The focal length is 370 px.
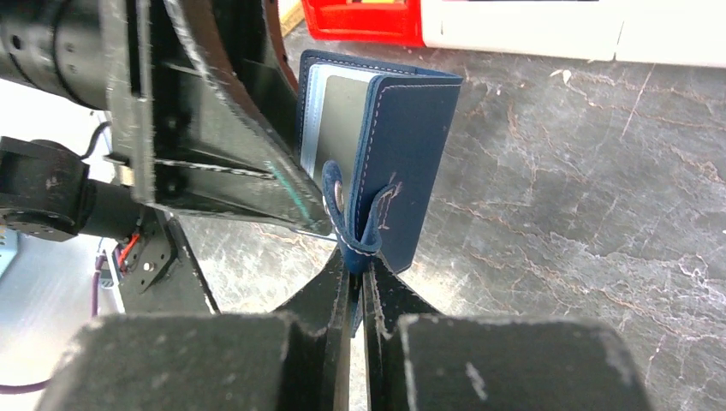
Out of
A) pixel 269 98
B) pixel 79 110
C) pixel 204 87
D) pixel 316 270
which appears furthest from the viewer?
pixel 79 110

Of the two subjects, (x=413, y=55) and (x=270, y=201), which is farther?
(x=413, y=55)

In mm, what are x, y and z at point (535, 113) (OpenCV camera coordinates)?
(114, -61, 242)

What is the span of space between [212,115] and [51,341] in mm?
553

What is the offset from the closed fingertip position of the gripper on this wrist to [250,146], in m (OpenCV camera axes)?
(-0.045, -0.042, 0.006)

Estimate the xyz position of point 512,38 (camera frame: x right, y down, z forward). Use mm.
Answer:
(93, -104, 227)

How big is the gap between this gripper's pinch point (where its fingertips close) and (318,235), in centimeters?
2.8

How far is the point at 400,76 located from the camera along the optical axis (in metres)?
0.12

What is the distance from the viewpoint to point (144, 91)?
14.0 centimetres

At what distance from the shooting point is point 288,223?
169mm

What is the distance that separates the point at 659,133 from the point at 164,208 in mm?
259

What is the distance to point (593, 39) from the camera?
0.655ft

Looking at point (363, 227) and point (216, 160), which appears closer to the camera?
point (363, 227)

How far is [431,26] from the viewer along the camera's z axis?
0.835 feet

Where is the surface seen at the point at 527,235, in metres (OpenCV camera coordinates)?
(0.102, 0.017, 0.226)

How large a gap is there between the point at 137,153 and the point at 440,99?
0.12m

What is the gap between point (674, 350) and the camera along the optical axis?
0.587ft

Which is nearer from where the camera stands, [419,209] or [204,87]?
[204,87]

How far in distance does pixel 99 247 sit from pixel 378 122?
0.53 metres

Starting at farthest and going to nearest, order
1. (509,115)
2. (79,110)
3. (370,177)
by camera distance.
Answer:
(79,110) > (509,115) > (370,177)

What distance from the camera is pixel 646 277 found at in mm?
191

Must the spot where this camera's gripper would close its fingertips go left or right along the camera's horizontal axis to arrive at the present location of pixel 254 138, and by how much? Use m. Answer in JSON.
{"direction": "left", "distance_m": 0.042}

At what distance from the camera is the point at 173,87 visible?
14.5 centimetres

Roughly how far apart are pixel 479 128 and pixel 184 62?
19.1 cm

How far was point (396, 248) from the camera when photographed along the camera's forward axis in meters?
0.17

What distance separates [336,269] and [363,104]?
0.06 metres

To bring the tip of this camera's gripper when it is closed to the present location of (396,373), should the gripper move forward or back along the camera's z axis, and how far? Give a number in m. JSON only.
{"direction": "back", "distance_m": 0.113}
